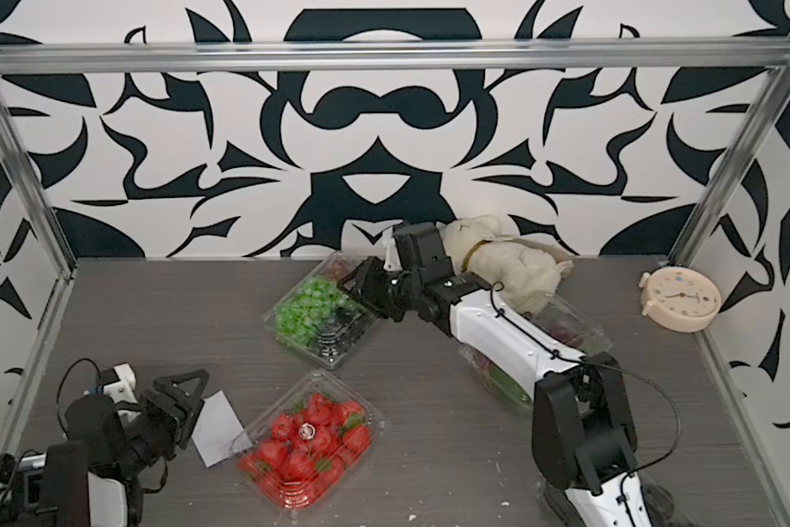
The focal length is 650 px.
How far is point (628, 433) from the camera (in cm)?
67.9
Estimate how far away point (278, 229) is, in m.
1.224
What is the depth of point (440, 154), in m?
1.103
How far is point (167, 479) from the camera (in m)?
0.847
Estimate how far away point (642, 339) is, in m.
1.143
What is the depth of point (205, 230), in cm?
121.7
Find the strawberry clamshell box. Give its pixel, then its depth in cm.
(320, 438), 90.7 cm
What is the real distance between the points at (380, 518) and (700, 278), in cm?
73.2
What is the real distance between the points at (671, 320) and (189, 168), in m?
0.873
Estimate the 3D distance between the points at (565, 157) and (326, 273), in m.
0.455
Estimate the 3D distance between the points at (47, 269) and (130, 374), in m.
0.476
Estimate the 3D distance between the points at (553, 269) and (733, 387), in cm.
37.4
